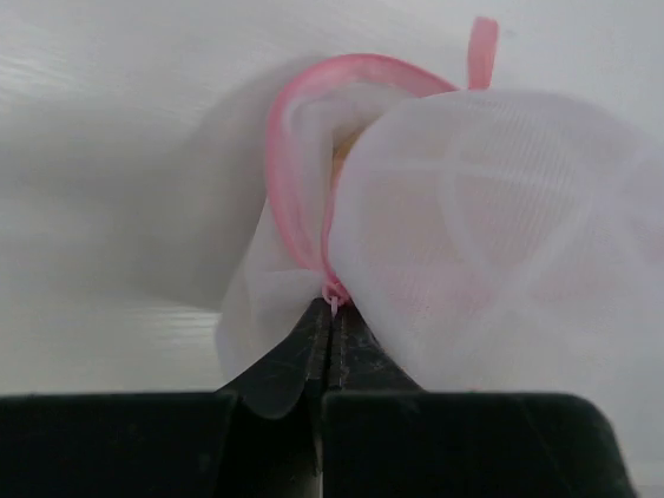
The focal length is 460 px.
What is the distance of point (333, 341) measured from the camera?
4.17 inches

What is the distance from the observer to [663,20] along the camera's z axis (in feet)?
1.19

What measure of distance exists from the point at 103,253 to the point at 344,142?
0.378 feet

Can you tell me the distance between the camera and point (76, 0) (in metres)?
0.17

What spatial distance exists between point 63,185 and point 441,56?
203 millimetres

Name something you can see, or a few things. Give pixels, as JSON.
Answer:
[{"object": "bra", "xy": [347, 146]}, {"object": "laundry bag", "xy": [515, 266]}]

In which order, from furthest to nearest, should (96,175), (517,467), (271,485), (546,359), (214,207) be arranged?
(214,207) > (96,175) > (546,359) > (271,485) > (517,467)

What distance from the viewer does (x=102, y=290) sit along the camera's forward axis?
0.20 m

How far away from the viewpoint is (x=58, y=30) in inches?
6.82

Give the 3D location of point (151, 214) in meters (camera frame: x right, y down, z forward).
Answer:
(-0.078, -0.015, 0.204)

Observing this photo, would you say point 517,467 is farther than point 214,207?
No

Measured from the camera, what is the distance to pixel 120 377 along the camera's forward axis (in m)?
0.21

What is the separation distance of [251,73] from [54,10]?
7.5cm

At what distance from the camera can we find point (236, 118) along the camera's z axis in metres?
0.21

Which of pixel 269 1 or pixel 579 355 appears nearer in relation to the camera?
pixel 579 355

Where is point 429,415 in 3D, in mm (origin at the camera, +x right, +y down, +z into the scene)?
(7, 12, 32)

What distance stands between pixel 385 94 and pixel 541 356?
0.11m

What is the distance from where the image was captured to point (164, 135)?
0.654 ft
